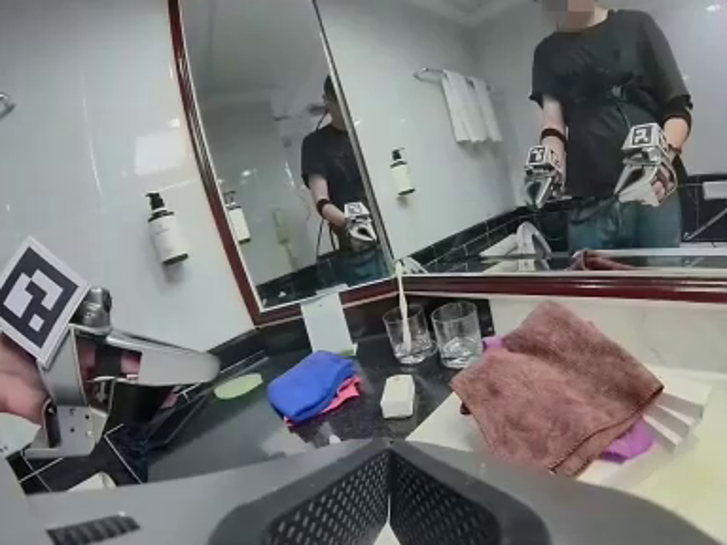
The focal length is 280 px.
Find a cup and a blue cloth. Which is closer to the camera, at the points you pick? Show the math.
Cup: at (455, 322), depth ~ 44.1 cm
Blue cloth: at (311, 383), depth ~ 49.8 cm
Compare the depths: 44.1 < 49.8
Closer: cup
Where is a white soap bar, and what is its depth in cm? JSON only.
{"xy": [400, 386], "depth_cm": 41.8}
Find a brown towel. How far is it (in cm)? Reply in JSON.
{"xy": [551, 396], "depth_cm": 23.1}
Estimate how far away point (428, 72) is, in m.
1.12
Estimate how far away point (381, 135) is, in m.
0.98
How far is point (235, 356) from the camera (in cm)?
67.8
